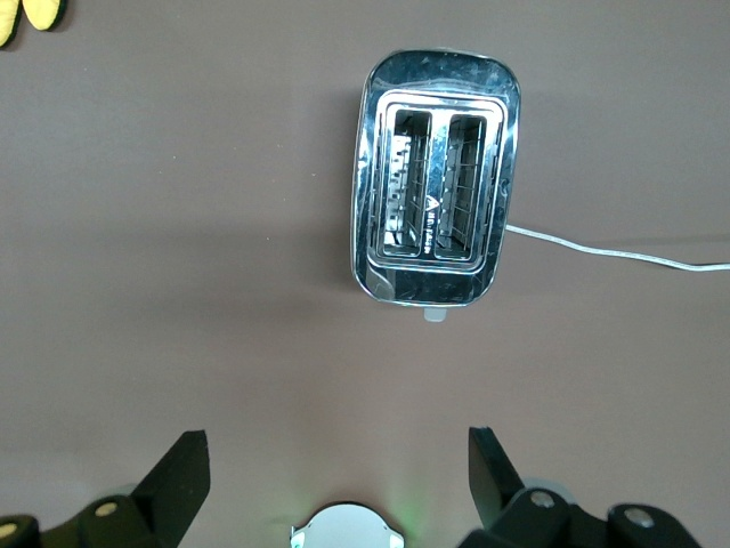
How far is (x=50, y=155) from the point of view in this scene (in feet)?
1.942

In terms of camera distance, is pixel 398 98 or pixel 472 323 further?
pixel 472 323

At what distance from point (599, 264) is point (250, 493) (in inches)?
25.78

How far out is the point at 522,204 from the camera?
0.612m

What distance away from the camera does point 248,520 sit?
73.8 cm

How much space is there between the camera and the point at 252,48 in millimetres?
567

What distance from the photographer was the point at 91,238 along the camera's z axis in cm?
62.0

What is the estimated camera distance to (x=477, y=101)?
41.0cm

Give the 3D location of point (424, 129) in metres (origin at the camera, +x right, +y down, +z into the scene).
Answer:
(0.060, -0.154, 0.464)

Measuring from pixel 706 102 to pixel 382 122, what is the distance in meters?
0.469

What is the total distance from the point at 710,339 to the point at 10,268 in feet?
3.396

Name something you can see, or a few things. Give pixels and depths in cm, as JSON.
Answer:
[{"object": "toaster", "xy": [436, 226], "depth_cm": 44.0}]

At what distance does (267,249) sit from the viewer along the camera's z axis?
2.062 feet

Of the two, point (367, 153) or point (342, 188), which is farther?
point (342, 188)

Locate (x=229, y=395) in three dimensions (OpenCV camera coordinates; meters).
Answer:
(-0.214, 0.186, 0.683)

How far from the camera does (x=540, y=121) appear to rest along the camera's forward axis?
0.586 metres

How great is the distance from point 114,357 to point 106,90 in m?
0.383

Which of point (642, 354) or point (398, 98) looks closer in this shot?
point (398, 98)
